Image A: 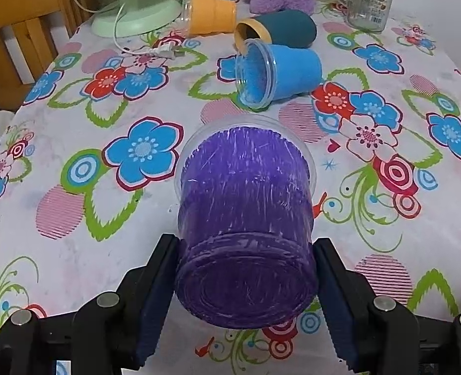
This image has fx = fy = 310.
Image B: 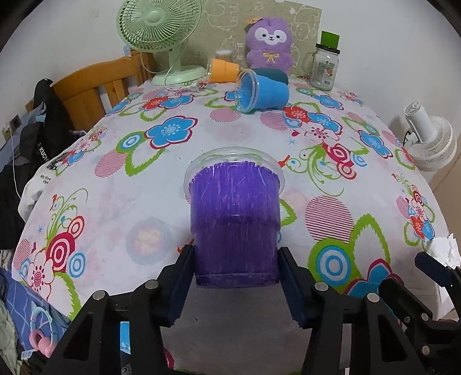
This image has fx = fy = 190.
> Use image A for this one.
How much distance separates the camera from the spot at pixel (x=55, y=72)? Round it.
about 16in
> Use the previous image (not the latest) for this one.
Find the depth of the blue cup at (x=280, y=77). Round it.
about 12in
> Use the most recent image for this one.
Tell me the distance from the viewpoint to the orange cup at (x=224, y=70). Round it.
about 16in
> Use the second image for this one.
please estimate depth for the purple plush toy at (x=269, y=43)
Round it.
about 16in
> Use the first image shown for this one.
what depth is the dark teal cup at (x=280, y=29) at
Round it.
about 14in
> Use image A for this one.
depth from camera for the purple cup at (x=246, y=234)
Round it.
about 4in
